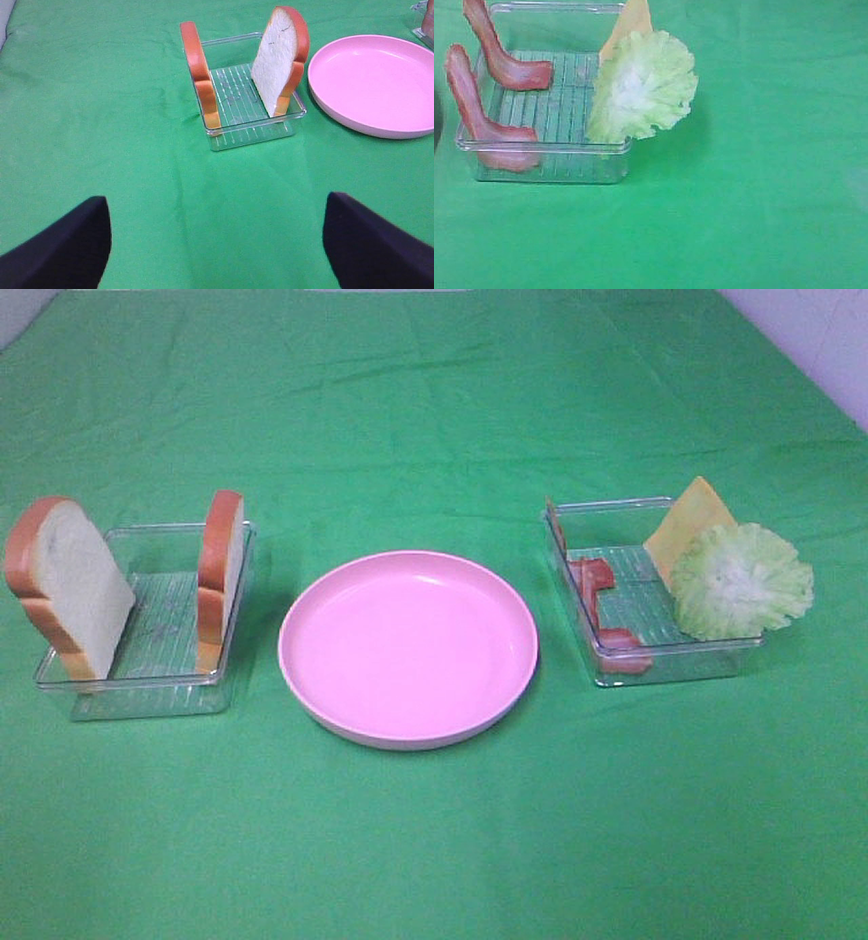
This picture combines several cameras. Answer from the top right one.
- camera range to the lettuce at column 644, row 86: 45 cm
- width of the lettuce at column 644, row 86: 9 cm
